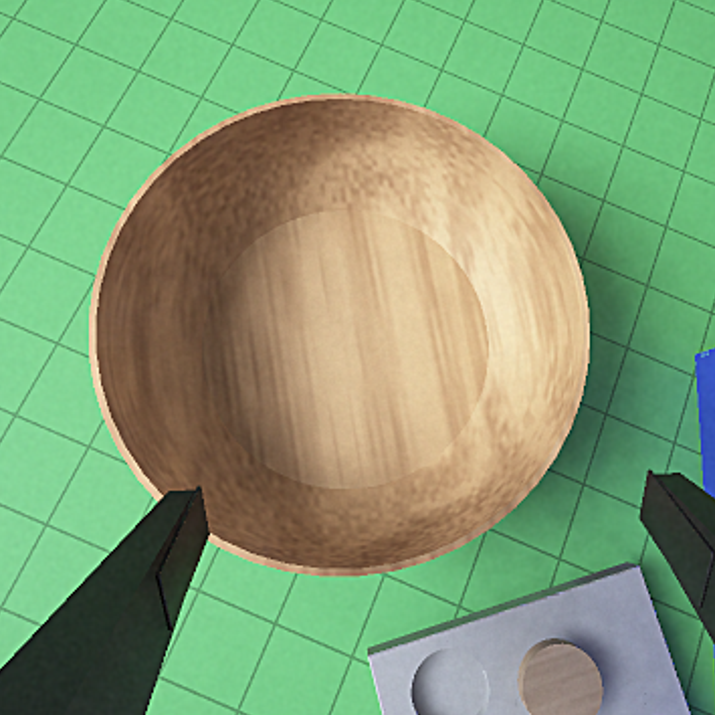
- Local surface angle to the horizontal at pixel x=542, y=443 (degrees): 81
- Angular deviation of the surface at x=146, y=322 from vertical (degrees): 29
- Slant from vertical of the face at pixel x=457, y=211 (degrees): 38
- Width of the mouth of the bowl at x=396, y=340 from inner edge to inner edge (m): 0.149
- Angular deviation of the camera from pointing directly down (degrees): 11
